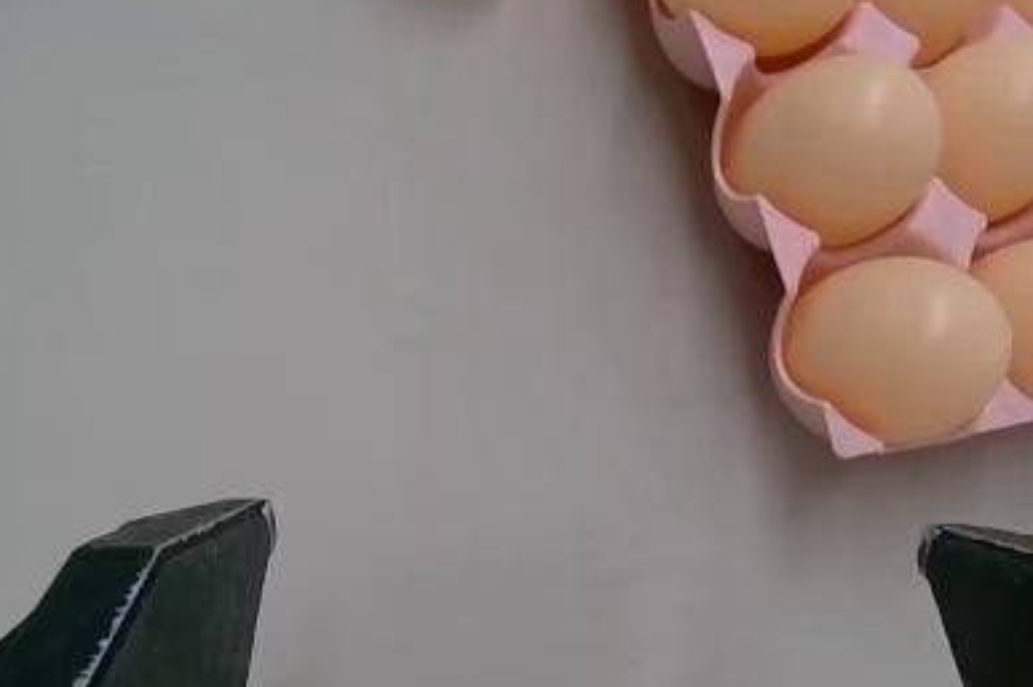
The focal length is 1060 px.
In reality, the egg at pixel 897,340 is 4.2 centimeters wide.
